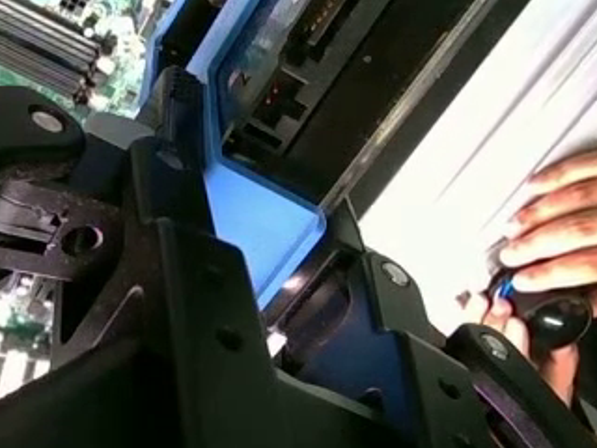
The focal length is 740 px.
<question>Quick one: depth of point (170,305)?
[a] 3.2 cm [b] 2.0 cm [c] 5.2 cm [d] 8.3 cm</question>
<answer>[d] 8.3 cm</answer>
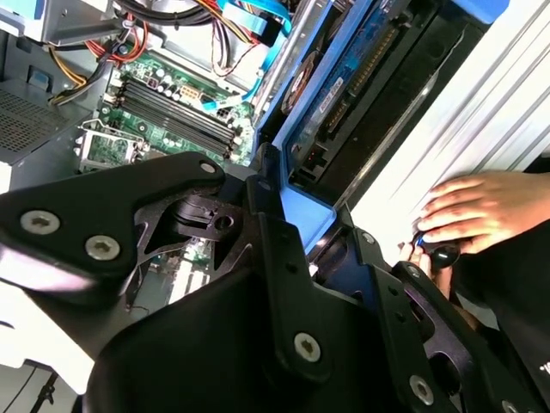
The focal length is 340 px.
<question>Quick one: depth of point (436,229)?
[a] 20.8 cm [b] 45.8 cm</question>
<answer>[b] 45.8 cm</answer>
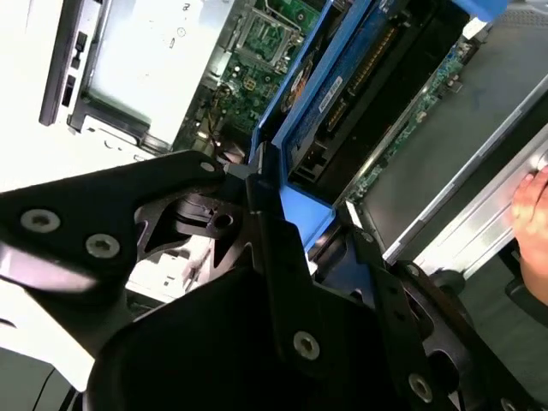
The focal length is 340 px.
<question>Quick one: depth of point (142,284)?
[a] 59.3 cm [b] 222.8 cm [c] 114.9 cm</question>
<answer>[a] 59.3 cm</answer>
